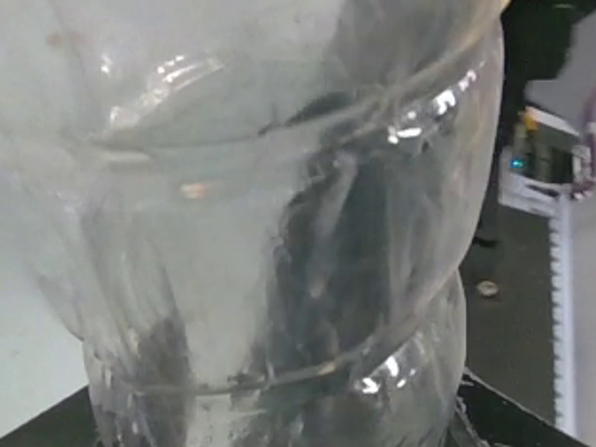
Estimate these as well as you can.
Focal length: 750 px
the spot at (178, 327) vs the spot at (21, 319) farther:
The spot at (21, 319)
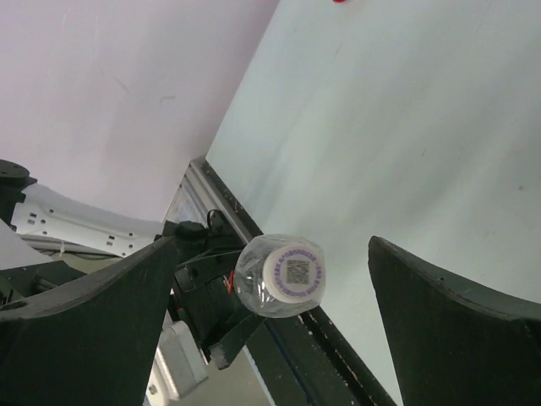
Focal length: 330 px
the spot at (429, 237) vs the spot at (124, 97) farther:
The spot at (124, 97)
